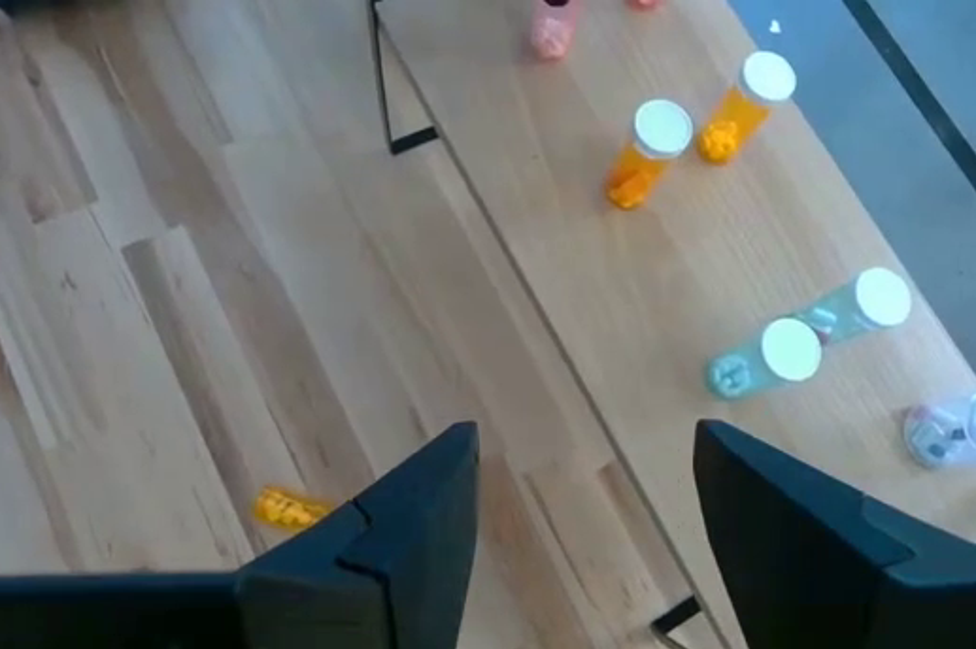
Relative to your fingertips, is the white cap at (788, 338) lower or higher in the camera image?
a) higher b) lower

a

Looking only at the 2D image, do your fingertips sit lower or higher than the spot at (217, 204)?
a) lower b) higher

a

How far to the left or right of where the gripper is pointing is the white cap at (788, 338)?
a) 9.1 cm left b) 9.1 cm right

b

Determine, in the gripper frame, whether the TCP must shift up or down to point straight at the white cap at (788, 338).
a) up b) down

b

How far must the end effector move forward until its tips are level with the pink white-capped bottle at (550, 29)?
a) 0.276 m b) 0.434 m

a

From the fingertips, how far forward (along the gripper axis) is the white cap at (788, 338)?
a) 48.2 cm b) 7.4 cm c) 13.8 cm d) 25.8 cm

c

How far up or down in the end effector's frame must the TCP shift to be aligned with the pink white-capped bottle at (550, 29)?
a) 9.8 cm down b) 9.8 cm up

b

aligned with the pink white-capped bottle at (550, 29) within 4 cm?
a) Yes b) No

b

